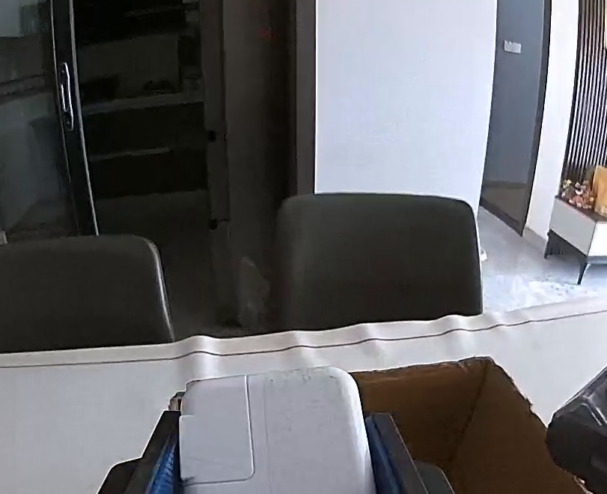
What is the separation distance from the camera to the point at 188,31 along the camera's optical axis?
293.4 centimetres

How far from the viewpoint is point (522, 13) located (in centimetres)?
316.6

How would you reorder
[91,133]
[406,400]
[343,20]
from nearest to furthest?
[406,400]
[343,20]
[91,133]

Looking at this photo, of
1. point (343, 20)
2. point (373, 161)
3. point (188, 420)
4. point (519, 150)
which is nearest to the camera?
point (188, 420)

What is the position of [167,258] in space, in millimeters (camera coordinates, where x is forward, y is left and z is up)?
(2444, 742, -52)

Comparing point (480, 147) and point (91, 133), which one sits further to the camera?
point (91, 133)

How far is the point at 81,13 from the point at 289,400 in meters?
3.53

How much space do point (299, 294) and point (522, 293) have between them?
74.75 inches

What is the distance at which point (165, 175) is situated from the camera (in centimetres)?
314.7

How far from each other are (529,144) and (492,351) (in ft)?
11.91

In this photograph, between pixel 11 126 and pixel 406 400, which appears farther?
pixel 11 126

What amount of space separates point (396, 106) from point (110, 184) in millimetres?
2395

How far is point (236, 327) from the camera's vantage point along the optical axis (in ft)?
5.99

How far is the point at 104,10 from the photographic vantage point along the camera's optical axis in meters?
2.76

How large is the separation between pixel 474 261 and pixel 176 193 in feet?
9.02

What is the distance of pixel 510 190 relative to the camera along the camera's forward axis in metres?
3.66

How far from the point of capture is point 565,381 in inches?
20.56

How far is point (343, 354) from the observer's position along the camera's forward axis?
57.8 centimetres

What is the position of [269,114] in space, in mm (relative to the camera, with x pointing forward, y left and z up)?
(1532, 113, 456)

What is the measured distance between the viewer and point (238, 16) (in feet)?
4.54

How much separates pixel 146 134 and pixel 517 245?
264.7 cm

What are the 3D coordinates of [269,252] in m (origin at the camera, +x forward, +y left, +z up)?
(1.733, 0.129, -0.022)

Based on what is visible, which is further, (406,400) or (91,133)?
(91,133)
